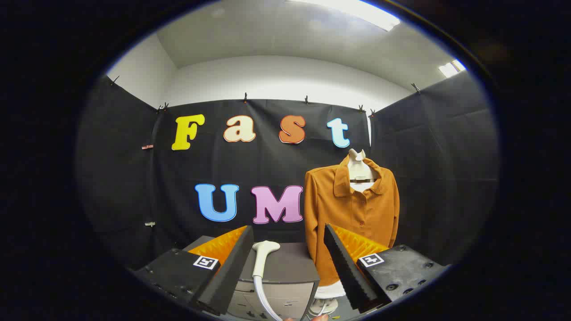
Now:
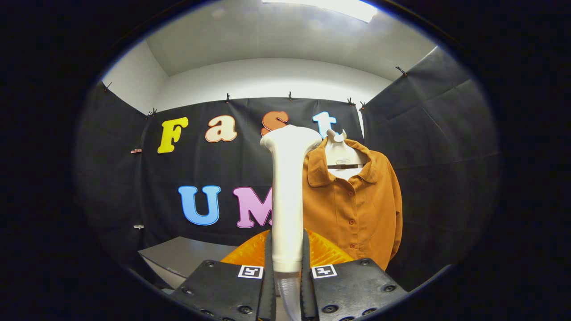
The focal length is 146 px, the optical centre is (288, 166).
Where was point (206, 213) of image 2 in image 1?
[223, 210]
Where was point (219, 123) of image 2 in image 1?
[238, 123]
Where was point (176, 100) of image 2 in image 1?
[189, 95]
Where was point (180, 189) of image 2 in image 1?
[197, 187]
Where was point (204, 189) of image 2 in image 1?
[222, 187]
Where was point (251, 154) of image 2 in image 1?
[270, 155]
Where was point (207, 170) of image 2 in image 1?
[225, 169]
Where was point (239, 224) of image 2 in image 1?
[255, 220]
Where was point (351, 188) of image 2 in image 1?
[364, 198]
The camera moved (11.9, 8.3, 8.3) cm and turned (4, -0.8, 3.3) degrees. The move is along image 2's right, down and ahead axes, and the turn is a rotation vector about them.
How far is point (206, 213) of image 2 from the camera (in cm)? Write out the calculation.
In image 1: (223, 210)
Lens distortion: too large to triangulate
Estimated depth ≈ 78.1 cm
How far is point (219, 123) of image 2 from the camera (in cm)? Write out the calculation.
In image 1: (238, 123)
Lens distortion: too large to triangulate
Estimated depth ≈ 91.7 cm
